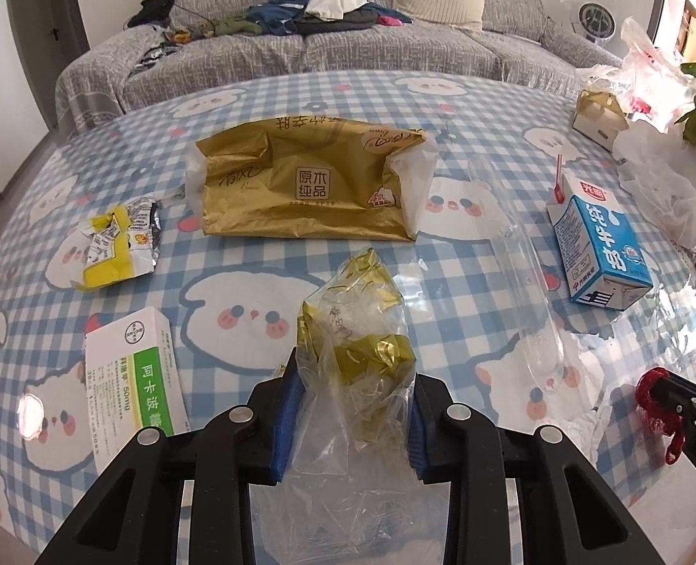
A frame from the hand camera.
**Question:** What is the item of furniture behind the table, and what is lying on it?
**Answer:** A grey sofa stands behind the table, with a pile of clothes lying on it.

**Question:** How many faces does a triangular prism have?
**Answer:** A triangular prism has five faces.

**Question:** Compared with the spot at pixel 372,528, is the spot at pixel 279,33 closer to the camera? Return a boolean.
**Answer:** false

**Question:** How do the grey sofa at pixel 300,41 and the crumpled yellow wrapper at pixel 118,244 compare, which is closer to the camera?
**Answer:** The closer one is the crumpled yellow wrapper.

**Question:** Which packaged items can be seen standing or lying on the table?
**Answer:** Milk carton, medicine box, gold packages, yellow wrapper, plastic bags

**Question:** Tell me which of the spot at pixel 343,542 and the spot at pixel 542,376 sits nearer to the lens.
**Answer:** That's the spot at pixel 343,542.

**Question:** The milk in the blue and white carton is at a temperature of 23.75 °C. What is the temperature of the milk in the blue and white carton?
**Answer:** 23.75 °C

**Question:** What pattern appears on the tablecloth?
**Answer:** The tablecloth has a blue and white checked pattern with white cartoon animal faces.

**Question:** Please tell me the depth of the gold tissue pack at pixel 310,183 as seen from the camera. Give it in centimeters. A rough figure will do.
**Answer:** 21cm, roughly.

